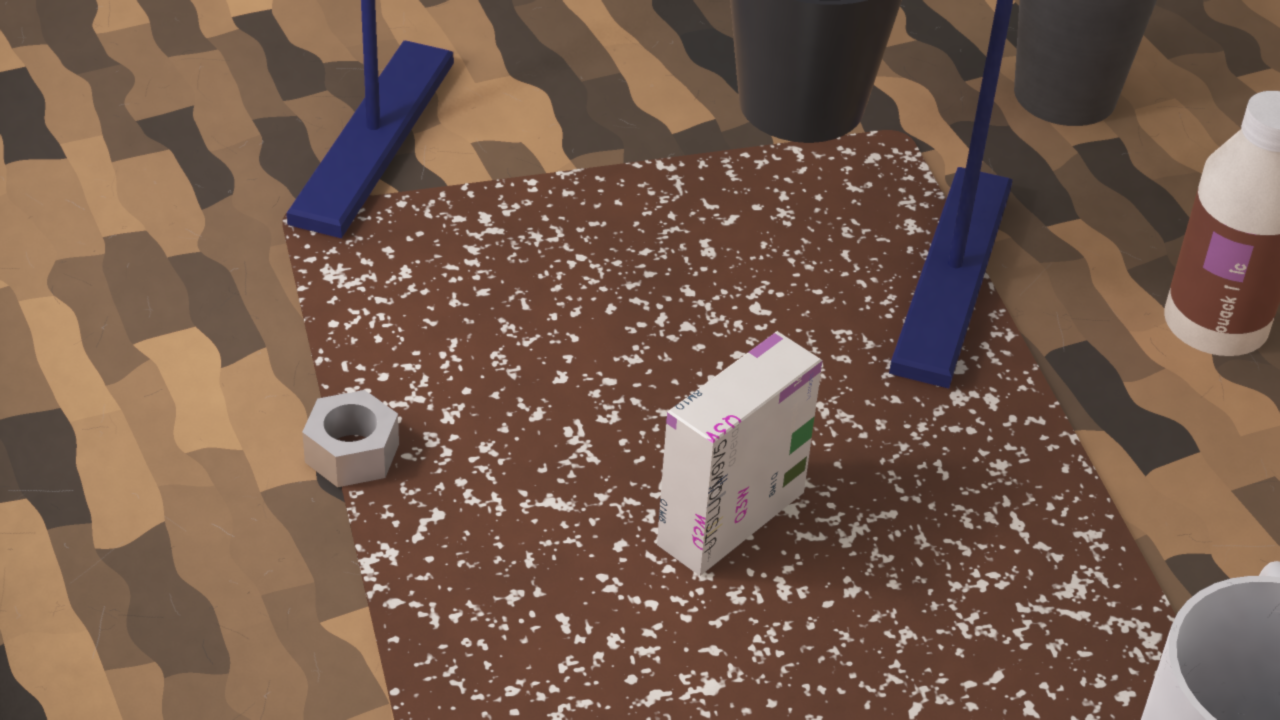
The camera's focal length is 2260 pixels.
please estimate depth for point (1113, 36)
1: 234.6 centimeters 2: 120.7 centimeters
-> 2
please estimate depth for the nut @ (345, 422)
1: 105.0 centimeters 2: 51.7 centimeters 3: 25.5 centimeters 4: 213.1 centimeters
-> 1
please estimate depth for the box @ (737, 452)
1: 96.7 centimeters 2: 57.6 centimeters 3: 272.3 centimeters 4: 162.2 centimeters
-> 1
please estimate depth for point (807, 466)
1: 181.7 centimeters 2: 565.3 centimeters 3: 320.5 centimeters 4: 103.0 centimeters
-> 4
please estimate depth for point (536, 639)
1: 97.3 centimeters 2: 67.5 centimeters
-> 1
please estimate depth for point (1182, 690)
1: 83.9 centimeters 2: 56.8 centimeters
-> 1
how far away is point (740, 426) from the camera in this shot
1: 186.3 centimeters 2: 49.0 centimeters 3: 363.1 centimeters 4: 95.6 centimeters
-> 4
